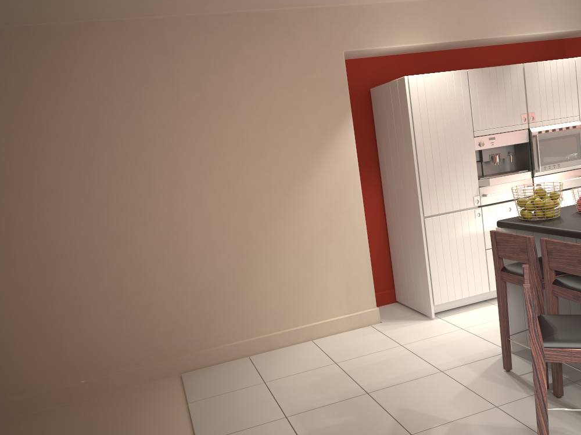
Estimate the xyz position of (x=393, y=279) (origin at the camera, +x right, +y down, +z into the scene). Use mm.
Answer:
(1105, 669, 5523)

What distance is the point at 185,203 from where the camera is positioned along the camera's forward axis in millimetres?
4403

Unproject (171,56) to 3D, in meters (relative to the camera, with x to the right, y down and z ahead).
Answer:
(-0.99, -1.34, 4.27)

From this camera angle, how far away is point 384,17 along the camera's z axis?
4789 mm

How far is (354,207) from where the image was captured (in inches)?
191

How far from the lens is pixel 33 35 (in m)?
3.97

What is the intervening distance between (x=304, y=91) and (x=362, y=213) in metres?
1.25

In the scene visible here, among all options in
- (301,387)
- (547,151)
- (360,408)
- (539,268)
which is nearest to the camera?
(539,268)

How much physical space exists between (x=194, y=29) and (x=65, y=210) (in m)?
1.82

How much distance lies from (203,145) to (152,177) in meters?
0.51

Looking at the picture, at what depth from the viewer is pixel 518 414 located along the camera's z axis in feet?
10.2

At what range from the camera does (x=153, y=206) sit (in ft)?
14.2

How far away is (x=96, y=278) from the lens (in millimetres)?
4244

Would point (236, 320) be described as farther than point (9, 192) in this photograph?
Yes

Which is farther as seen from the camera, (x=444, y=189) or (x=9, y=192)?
(x=444, y=189)

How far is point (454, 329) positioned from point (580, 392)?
1376 mm

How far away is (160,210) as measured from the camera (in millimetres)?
4347

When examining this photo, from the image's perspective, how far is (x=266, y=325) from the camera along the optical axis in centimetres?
470

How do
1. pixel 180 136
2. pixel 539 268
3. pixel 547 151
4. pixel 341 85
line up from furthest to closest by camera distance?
1. pixel 547 151
2. pixel 341 85
3. pixel 180 136
4. pixel 539 268

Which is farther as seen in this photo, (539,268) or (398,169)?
(398,169)

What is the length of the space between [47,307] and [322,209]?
2470mm

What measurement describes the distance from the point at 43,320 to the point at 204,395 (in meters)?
1.45

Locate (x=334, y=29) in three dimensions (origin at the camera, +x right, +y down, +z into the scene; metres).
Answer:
(0.40, -1.71, 4.66)
